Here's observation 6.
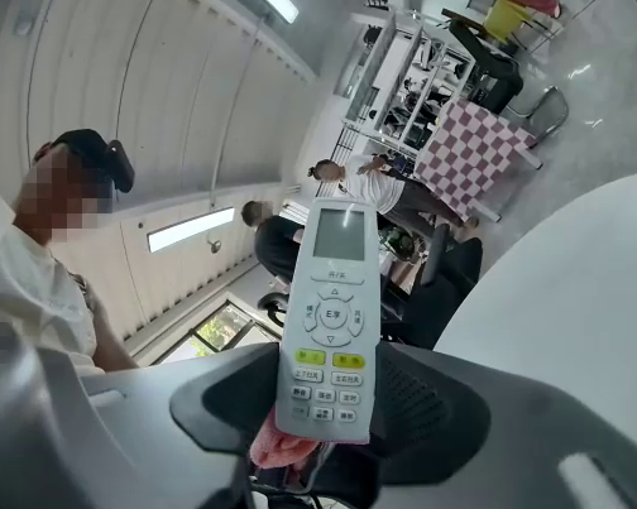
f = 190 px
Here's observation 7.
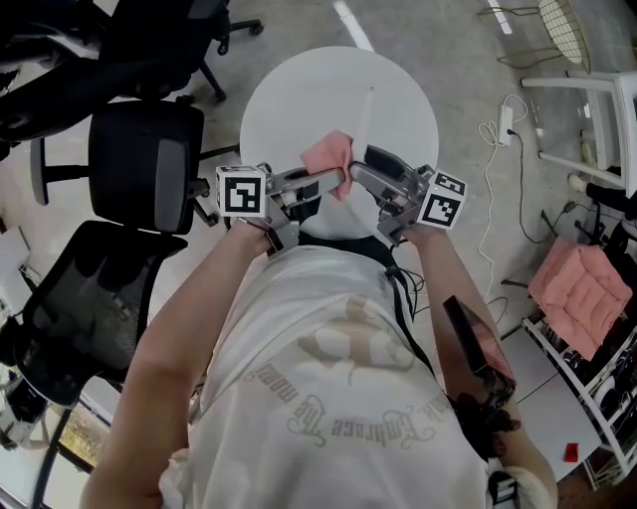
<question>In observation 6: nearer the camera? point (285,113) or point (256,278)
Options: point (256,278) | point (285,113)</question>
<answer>point (285,113)</answer>
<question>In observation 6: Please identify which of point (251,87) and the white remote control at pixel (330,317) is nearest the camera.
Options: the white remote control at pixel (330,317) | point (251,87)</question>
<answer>the white remote control at pixel (330,317)</answer>
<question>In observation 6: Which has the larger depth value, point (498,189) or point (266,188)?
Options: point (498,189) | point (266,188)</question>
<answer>point (266,188)</answer>
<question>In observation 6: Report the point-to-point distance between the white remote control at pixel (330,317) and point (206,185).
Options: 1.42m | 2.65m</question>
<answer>2.65m</answer>
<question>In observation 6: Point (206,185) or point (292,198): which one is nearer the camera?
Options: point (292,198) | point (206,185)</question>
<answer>point (206,185)</answer>
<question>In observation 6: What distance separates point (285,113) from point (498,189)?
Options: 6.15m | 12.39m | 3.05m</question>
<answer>3.05m</answer>
